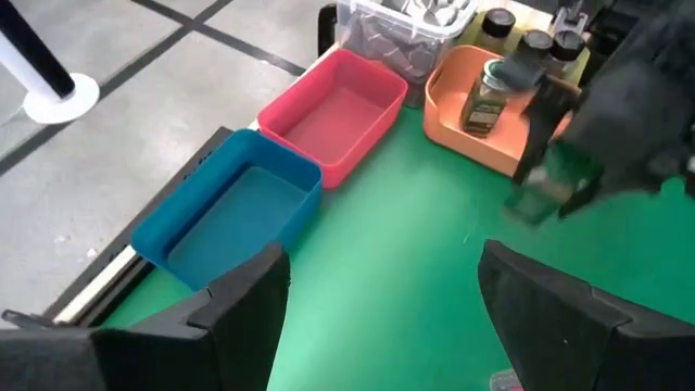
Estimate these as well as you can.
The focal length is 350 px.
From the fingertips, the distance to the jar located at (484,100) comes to 421 mm.
